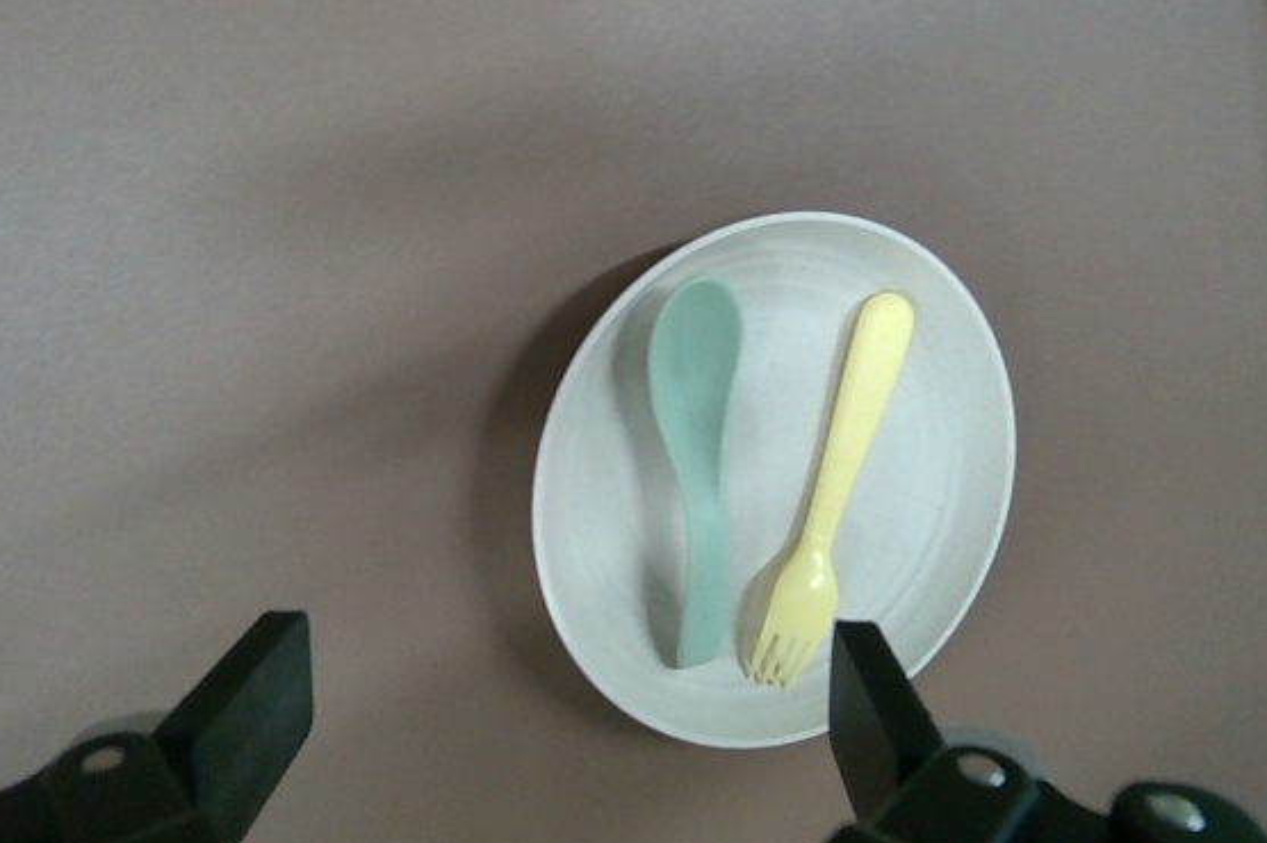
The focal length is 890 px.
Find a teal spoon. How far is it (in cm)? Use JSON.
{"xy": [691, 459], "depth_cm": 31.4}
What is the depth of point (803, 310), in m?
0.341
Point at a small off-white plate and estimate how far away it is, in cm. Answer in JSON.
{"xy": [942, 443], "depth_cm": 36.3}
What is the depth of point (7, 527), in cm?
25.9
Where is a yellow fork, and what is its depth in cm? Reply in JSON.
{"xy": [830, 486], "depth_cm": 34.5}
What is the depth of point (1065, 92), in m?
0.376
